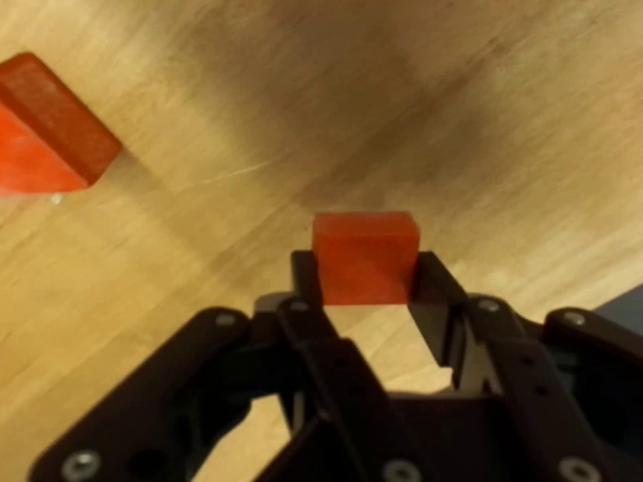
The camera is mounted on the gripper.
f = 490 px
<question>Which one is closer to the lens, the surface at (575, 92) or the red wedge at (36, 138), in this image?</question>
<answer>the red wedge at (36, 138)</answer>
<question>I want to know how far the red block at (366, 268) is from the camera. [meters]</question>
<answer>about 0.165 meters</answer>
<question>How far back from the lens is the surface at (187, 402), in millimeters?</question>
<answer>about 93 millimeters</answer>
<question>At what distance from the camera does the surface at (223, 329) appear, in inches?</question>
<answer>about 4.4 inches</answer>
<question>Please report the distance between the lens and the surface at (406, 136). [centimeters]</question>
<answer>about 20.1 centimeters</answer>
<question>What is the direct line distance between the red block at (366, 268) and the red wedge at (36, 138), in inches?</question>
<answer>about 4.5 inches</answer>
